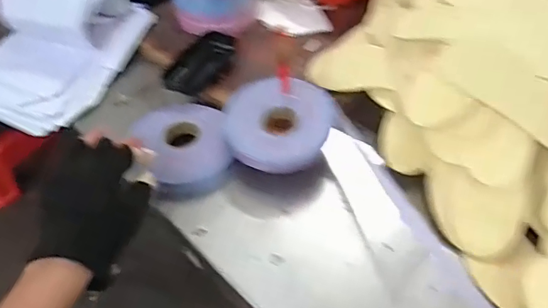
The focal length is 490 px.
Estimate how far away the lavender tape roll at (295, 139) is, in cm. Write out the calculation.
Opposite edges: (224, 123), (332, 123)
True size ≈ 11.6 cm
Size in pixels = 332 - 224 = 108 px
Depth = focal length · true size / size in pixels = 490 · 11.6 / 108 = 52.6 cm
